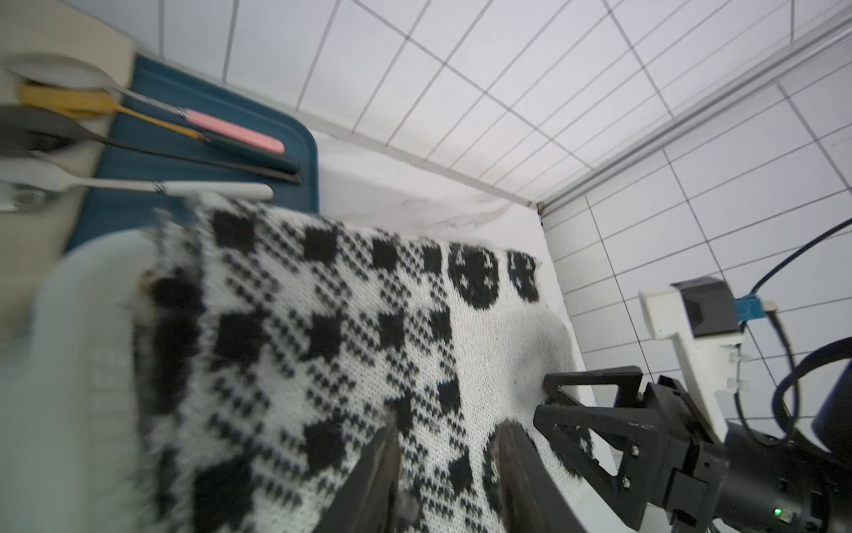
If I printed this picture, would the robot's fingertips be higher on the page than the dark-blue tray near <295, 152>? nope
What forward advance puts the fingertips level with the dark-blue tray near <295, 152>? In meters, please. 0.316m
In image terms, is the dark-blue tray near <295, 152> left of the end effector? yep
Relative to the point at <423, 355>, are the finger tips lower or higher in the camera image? lower
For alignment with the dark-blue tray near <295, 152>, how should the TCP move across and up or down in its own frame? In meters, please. left by 0.164m; up by 0.039m
